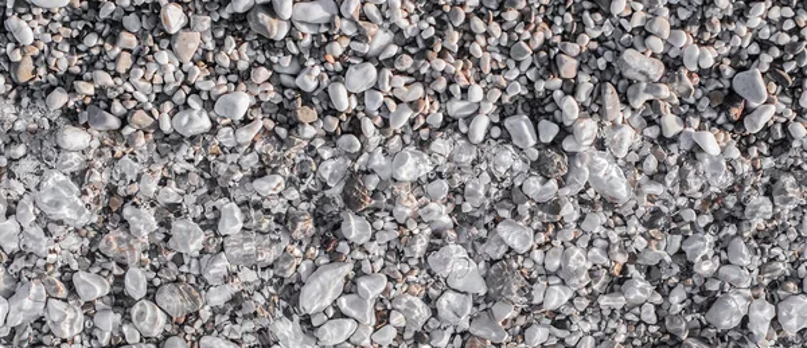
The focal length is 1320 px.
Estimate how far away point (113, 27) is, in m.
1.097
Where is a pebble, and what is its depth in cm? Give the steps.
Location: (323, 286)
Edge pixels: (303, 312), (343, 262)
Span in pixels = sqrt((343 - 303)^2 + (312 - 262)^2) = 64 px
Real span ≈ 5.4 cm
Depth = focal length * real span / span in pixels = 1320 * 5.4 / 64 = 111.4 cm
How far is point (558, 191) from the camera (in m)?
1.116
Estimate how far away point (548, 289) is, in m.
1.126
